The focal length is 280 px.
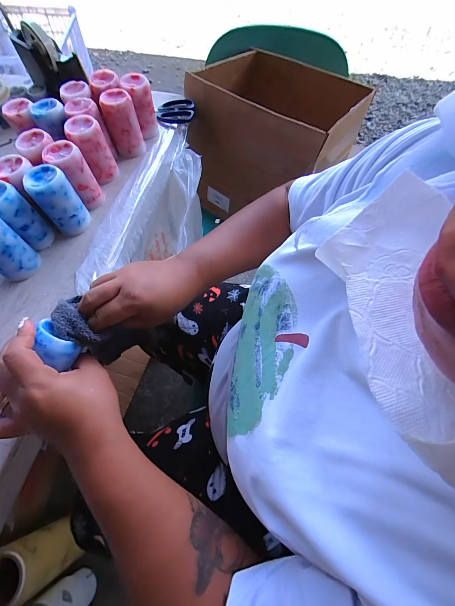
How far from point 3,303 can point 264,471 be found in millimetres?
390

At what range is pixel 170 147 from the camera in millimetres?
516

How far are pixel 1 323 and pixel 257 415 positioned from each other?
35.2cm

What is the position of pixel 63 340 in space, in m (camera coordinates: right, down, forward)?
(-0.155, 0.034, 0.267)

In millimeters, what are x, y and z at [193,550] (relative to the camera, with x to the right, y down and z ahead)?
(-27, 195, 242)

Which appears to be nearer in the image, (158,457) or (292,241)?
(292,241)

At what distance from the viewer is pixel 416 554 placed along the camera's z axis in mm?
137

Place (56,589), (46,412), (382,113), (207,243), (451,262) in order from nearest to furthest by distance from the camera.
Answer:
1. (451,262)
2. (46,412)
3. (207,243)
4. (56,589)
5. (382,113)

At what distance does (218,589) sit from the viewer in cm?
23.7

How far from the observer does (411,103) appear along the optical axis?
179.6cm

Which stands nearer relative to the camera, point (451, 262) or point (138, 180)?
point (451, 262)

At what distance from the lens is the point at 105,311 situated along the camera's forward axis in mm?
268

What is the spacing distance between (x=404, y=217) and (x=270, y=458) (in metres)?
0.175

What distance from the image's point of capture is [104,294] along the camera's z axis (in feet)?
0.883

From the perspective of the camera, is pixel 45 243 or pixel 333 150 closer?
pixel 45 243

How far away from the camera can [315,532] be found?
0.537ft

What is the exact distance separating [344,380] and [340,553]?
0.281ft

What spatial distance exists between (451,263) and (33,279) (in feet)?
1.520

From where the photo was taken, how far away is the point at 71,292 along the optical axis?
15.12 inches

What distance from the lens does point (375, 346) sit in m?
0.122

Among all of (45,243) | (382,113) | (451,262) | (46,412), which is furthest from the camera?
(382,113)

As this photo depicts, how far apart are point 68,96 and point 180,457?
60.1 cm

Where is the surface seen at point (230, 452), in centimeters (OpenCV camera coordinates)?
(0.2, 12.1, 24.4)
